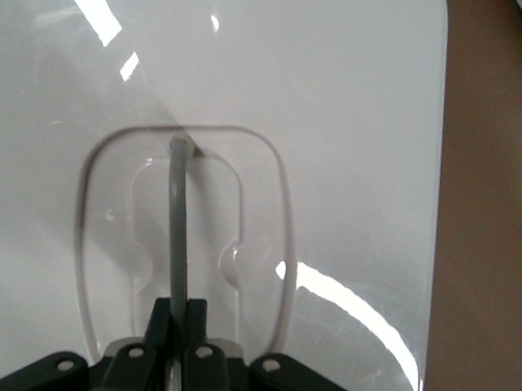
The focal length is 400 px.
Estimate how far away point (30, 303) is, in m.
0.160
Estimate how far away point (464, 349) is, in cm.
53.9
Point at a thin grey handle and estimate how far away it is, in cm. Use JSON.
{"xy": [177, 231], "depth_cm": 14.6}
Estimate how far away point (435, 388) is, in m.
0.550
